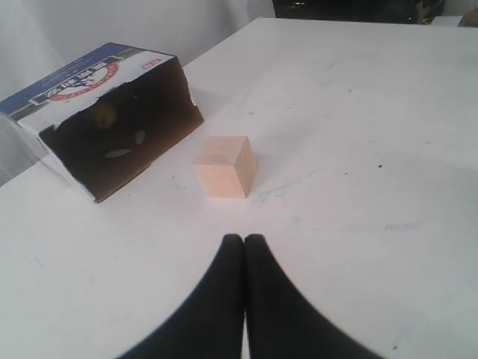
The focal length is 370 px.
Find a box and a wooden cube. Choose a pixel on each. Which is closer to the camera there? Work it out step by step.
Box: at (107, 114), depth ≈ 52.8 cm
Wooden cube: at (226, 167), depth ≈ 44.8 cm
Comparison: 44.8 < 52.8
Closer: wooden cube
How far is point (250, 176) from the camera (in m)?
0.495
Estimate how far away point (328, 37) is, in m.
0.820
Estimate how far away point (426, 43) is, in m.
0.674
